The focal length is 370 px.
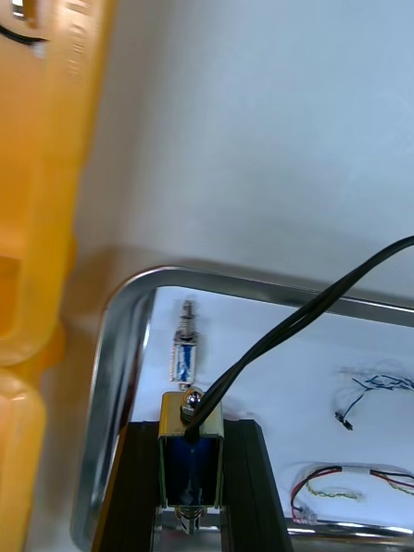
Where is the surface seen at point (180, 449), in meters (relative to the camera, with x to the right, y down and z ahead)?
(-0.007, 0.043, 0.092)

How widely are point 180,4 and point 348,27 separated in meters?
0.083

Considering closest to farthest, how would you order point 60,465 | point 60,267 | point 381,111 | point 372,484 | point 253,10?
point 60,267
point 253,10
point 381,111
point 60,465
point 372,484

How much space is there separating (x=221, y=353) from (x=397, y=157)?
158 mm

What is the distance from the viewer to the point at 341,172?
20.5 cm

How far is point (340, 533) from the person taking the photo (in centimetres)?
33.7

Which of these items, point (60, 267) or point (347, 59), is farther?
point (347, 59)

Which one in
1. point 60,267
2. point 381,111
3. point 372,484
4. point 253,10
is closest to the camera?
point 60,267

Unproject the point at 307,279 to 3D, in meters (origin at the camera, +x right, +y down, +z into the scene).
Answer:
(0.062, 0.002, 0.230)

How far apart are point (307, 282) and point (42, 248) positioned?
0.158 m

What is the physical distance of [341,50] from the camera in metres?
0.178

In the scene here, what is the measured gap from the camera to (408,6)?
17.3cm

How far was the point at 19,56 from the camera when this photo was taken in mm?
160

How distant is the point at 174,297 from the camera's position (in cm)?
22.2

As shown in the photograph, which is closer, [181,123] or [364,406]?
[181,123]

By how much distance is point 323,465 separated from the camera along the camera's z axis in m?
0.302

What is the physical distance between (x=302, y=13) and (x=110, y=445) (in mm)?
283

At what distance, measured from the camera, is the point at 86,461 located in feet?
0.813

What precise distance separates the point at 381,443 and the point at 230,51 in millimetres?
300

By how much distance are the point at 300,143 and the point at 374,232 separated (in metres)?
0.073

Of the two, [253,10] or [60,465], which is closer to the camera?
[253,10]

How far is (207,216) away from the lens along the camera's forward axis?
20.6cm

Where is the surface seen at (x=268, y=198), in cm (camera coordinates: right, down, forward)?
(3.4, -4.4, 20.6)
